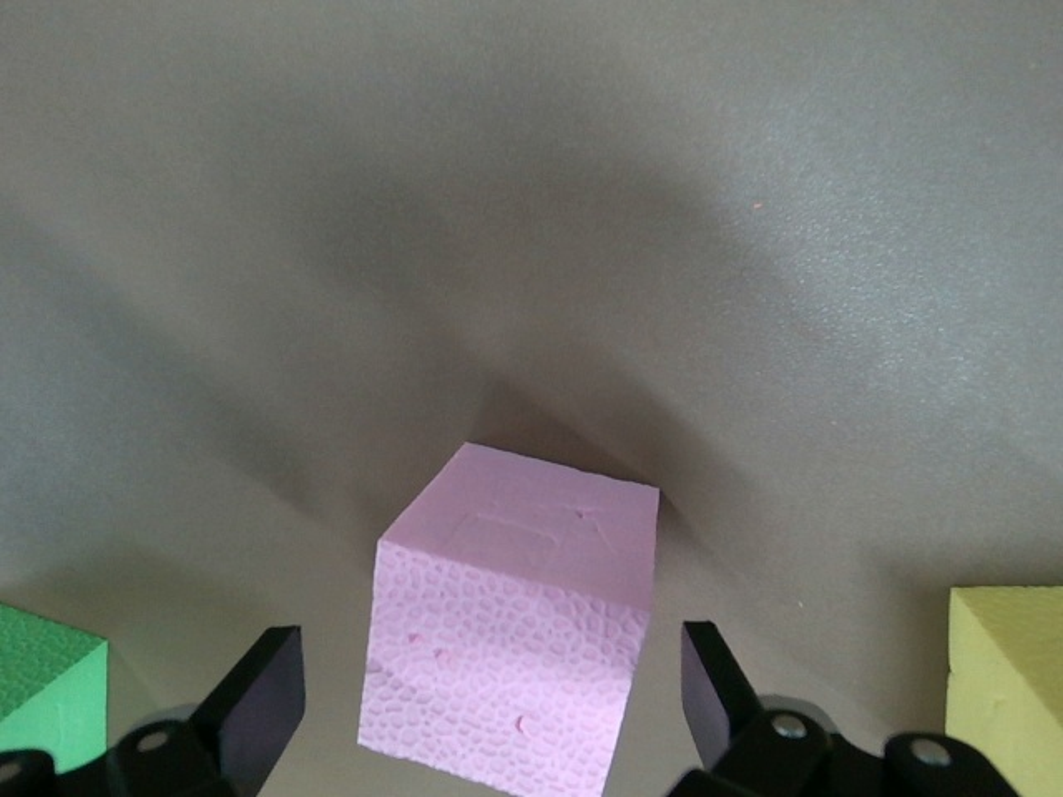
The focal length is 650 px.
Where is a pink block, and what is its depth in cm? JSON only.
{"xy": [515, 580], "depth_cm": 13.1}
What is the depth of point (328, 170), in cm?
17.8
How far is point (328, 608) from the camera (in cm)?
22.2
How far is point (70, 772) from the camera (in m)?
0.10
